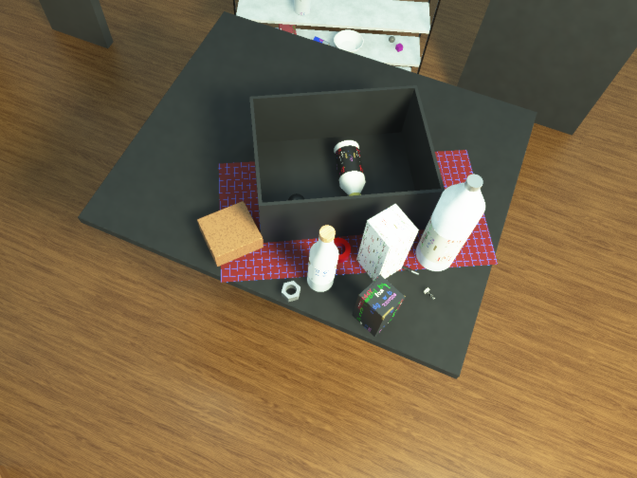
What's the distance between the point at x=378, y=168 and the box at x=230, y=233?
A. 42cm
B. 84cm
Answer:
A
What's the distance between the point at x=81, y=363 and the nut at x=290, y=285?
A. 29cm
B. 55cm
C. 15cm
D. 104cm
Answer:
D
What's the distance between the point at x=406, y=62 and the point at x=320, y=129?
A. 248cm
B. 166cm
C. 370cm
D. 111cm
Answer:
D
What's the distance between the point at x=157, y=76 and the point at x=312, y=278?
A. 170cm
B. 94cm
Answer:
A
Tell me how far into the scene the box at x=230, y=233 sits, measured from the camera.
A. 62cm
B. 126cm
Answer:
B
Less than 160cm from the camera: is that where the point at x=406, y=62 is?
A. No
B. Yes
Answer:
A
